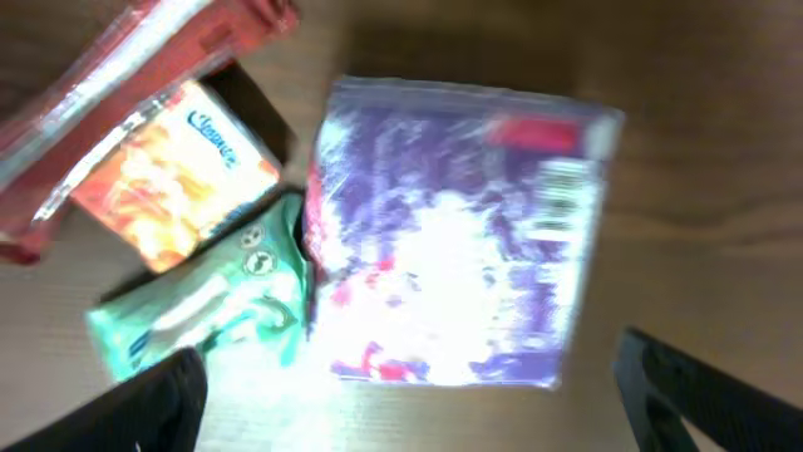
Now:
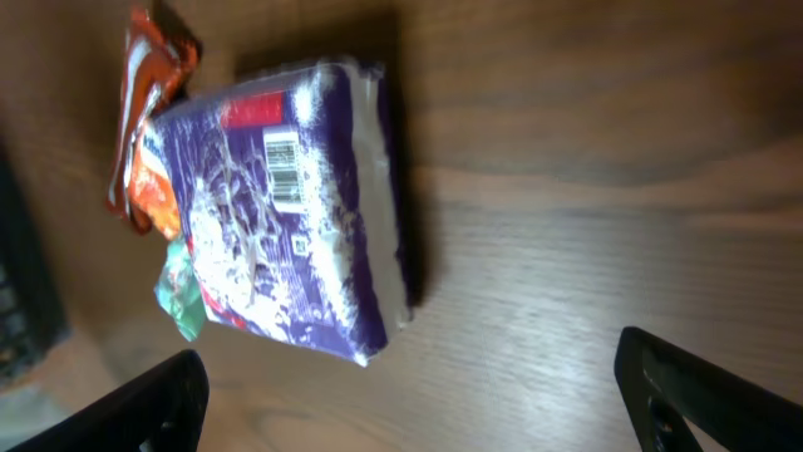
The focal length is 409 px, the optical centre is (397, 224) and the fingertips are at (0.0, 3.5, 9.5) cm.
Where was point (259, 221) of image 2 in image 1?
[515, 248]
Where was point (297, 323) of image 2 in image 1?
[499, 356]
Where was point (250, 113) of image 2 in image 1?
[533, 136]
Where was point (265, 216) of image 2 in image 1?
[519, 242]
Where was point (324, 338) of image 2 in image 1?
[524, 368]
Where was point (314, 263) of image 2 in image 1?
[557, 290]
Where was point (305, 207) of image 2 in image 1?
[568, 236]
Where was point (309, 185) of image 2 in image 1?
[579, 215]
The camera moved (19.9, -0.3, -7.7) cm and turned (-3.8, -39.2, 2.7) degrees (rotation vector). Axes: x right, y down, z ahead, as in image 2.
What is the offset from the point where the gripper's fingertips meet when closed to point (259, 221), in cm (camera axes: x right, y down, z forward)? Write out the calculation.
Same point in image 1: (515, 248)
Lens distortion: small
With the camera's turn undone = (515, 248) rotated by (3.8, 39.2, -2.7) degrees = (988, 207)
Shift in x = 988 − 259 = 729 px
Pixels from centre = 988 − 397 = 591 px
Depth = (focal length × move right − pixels from centre × move ahead) / shift = (409 × 19.9 − 591 × (-7.7)) / 729 = (8139.1 − (-4550.7)) / 729 = 12689.8 / 729 = 17.4 cm
Right of the camera = (x − centre x) × depth / focal length = (259 − 397) × 17.4 / 409 = -5.9 cm
Down from the camera = (y − centre y) × depth / focal length = (221 − 224) × 17.4 / 409 = -0.1 cm
Offset = (right, down, depth) − fingertips = (-5.9, -0.1, 17.4) − (0.0, 3.5, 9.5) = (-5.9, -3.6, 7.9) cm
Would the fingertips close on that exact spot? no
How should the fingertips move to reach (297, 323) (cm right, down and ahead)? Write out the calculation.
Same point in image 1: (499, 356)
Lens distortion: small
With the camera's turn undone = (499, 356) rotated by (3.8, 39.2, -2.7) degrees = (945, 380)
Shift in x = 945 − 297 = 648 px
Pixels from centre = 945 − 397 = 548 px
Depth = (focal length × move right − pixels from centre × move ahead) / shift = (409 × 19.9 − 548 × (-7.7)) / 648 = (8139.1 − (-4219.6)) / 648 = 12358.7 / 648 = 19.1 cm
Right of the camera = (x − centre x) × depth / focal length = (297 − 397) × 19.1 / 409 = -4.7 cm
Down from the camera = (y − centre y) × depth / focal length = (323 − 224) × 19.1 / 409 = 4.6 cm
Offset = (right, down, depth) − fingertips = (-4.7, 4.6, 19.1) − (0.0, 3.5, 9.5) = (-4.7, 1.1, 9.6) cm
Would the fingertips close on that exact spot? no
